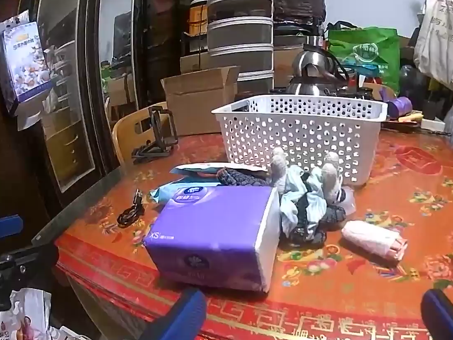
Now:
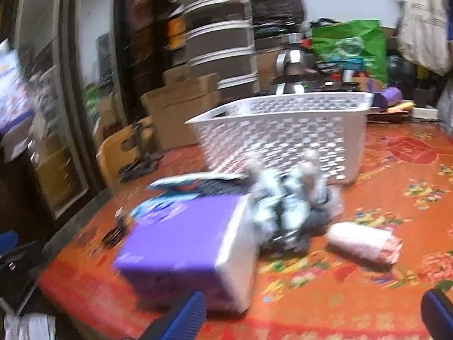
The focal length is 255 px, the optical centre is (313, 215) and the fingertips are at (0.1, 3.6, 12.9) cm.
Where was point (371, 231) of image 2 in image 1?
[381, 230]
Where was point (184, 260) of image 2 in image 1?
[219, 242]
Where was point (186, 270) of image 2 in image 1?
[221, 251]
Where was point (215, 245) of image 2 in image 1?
[253, 230]
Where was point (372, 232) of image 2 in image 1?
[382, 232]
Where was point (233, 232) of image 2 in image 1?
[265, 220]
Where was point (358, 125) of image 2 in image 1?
[374, 133]
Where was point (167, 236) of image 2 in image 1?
[201, 218]
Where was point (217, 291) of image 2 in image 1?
[245, 272]
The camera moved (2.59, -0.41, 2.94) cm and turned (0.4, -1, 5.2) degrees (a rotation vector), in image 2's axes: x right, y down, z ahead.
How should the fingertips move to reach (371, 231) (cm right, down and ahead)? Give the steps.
Same point in image 1: (381, 230)
Lens distortion: too large to triangulate
Depth ≈ 25.5 cm
Right of the camera = (x − centre x) × depth ÷ focal length = (371 − 313) × 25.5 ÷ 255 = 5.8 cm
Down from the camera = (y − centre y) × depth ÷ focal length = (231 − 215) × 25.5 ÷ 255 = 1.6 cm
From the fingertips = (right, down, depth) − fingertips = (5.8, 1.6, 25.5) − (0.1, 3.6, 12.9) = (5.7, -2.0, 12.6) cm
Between the fingers? no
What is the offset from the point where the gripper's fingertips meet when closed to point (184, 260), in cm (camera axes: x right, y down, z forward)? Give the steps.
Same point in image 1: (219, 242)
Lens distortion: too large to triangulate
Depth ≈ 17.2 cm
Right of the camera ≈ -9.8 cm
Down from the camera ≈ 3.4 cm
From the fingertips = (right, down, depth) − fingertips = (-9.8, 3.4, 17.2) − (0.1, 3.6, 12.9) = (-9.9, -0.2, 4.3) cm
Between the fingers? no
